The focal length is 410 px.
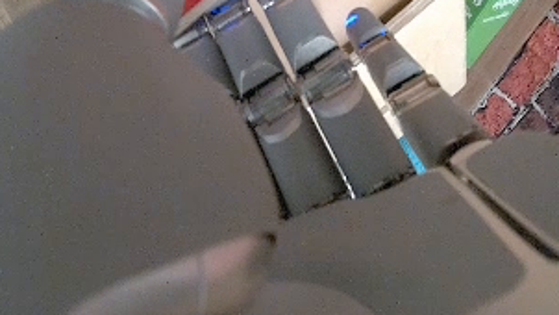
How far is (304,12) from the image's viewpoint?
13.1 centimetres

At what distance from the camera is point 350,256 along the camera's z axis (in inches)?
2.51

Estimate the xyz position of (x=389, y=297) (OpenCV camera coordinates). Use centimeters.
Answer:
(1.5, 1.7, 5.8)

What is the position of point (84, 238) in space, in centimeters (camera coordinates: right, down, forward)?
(-2.0, 0.7, 4.4)

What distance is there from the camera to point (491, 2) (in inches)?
12.73

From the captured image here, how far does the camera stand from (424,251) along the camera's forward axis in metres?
0.06

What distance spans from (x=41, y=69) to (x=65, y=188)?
0.65 inches

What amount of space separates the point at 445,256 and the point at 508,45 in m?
0.72

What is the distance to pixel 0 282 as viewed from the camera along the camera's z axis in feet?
0.14

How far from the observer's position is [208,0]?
130 mm

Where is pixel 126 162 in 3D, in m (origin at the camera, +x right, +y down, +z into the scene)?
(-0.018, 0.000, 0.049)

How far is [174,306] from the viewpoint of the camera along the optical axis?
1.84 inches

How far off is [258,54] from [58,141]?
0.09 m

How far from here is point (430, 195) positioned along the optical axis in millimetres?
68

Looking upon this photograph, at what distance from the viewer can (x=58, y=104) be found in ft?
0.17

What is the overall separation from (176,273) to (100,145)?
0.02 metres

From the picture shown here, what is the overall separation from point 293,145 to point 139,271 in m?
0.08

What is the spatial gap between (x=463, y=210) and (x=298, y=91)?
0.232 feet
